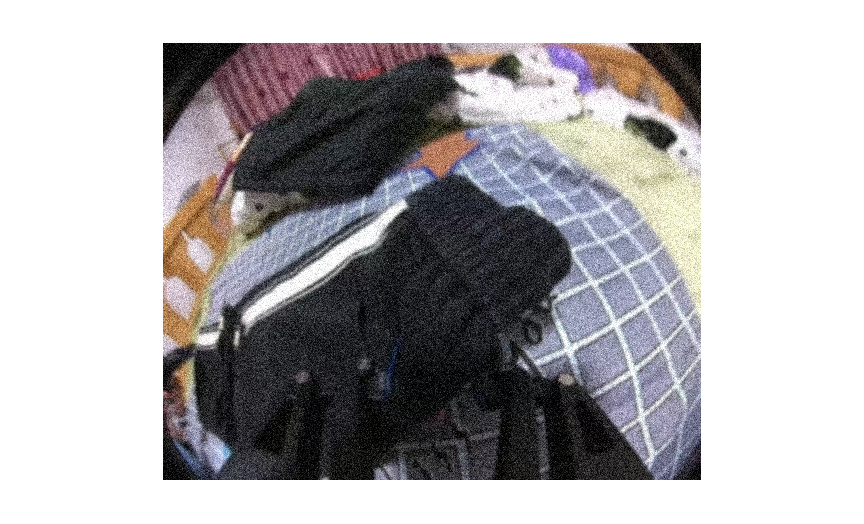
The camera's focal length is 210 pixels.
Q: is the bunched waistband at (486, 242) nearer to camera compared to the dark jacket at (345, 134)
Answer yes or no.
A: Yes
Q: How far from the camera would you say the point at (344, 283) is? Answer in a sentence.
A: It's roughly 6.8 in from the lens.
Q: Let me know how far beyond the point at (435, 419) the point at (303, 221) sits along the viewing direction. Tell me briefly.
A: Around 9.3 in deeper.
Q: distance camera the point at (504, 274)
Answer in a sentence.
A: It's roughly 3.9 in from the lens.
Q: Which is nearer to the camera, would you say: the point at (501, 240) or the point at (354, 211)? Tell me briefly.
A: The point at (501, 240), by the look of it.
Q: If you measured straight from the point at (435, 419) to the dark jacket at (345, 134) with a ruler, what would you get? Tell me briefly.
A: Just about 15.9 in.
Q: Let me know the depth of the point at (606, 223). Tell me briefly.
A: Roughly 6.1 in.
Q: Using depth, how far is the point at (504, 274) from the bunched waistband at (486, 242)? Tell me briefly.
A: Looks like 0.9 in.
